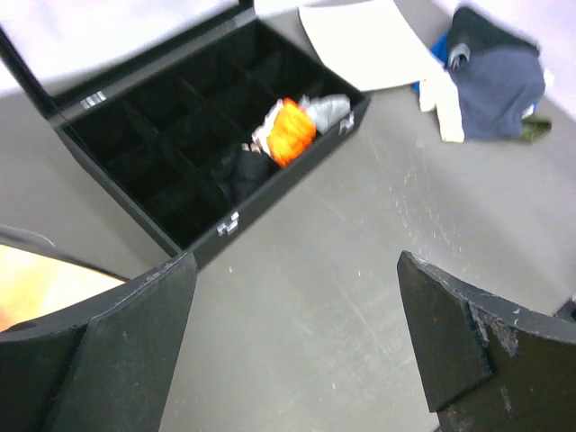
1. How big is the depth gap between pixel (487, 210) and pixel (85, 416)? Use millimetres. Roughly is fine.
Around 466 mm
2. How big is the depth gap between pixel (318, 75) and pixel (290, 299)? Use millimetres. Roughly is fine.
Around 100 mm
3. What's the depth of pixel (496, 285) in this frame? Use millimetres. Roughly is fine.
Around 485 mm
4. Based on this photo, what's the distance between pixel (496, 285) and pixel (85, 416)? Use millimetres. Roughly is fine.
Around 528 mm
